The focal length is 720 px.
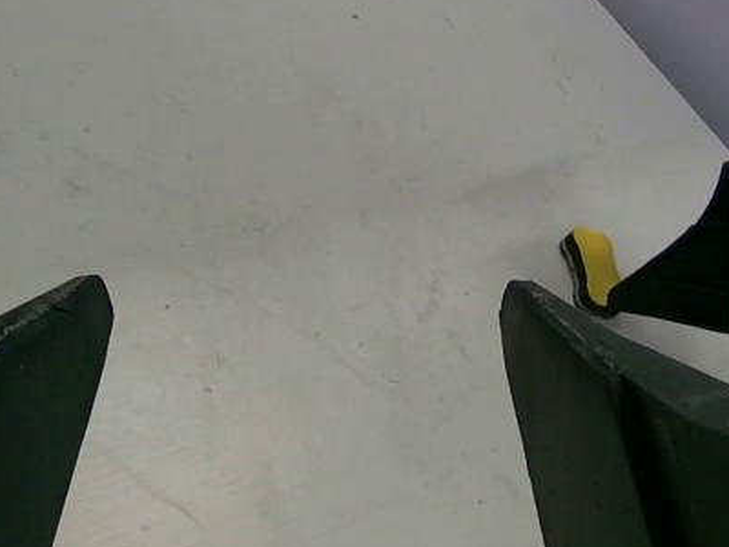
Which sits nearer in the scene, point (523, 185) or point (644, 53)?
point (523, 185)

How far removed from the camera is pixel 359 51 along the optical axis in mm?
623

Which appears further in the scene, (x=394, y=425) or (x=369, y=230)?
(x=369, y=230)

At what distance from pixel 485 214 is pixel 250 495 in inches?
11.78

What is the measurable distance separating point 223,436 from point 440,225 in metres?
0.24

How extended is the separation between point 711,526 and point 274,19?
59.0 cm

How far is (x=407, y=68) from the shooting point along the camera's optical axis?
639 mm

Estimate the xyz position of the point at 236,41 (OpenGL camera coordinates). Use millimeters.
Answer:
(-104, 188, -563)

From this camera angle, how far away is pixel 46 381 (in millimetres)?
119

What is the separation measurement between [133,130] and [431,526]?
12.37 inches

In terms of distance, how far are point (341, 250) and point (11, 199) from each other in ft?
0.70

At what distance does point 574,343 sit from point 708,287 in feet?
1.25

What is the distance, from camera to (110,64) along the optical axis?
0.49m

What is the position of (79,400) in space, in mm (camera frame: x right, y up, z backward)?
(-54, -24, -134)

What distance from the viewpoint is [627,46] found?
842 millimetres

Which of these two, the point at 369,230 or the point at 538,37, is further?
the point at 538,37

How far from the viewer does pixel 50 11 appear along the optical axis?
0.50 meters

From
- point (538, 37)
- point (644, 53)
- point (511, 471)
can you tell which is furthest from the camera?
point (644, 53)

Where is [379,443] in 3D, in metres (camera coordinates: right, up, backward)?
(0.009, -0.100, -0.434)

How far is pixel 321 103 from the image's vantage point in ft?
1.86

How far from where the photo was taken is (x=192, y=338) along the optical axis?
417mm

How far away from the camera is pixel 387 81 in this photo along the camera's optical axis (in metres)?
0.62

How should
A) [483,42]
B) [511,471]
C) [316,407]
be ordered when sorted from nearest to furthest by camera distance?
[316,407]
[511,471]
[483,42]
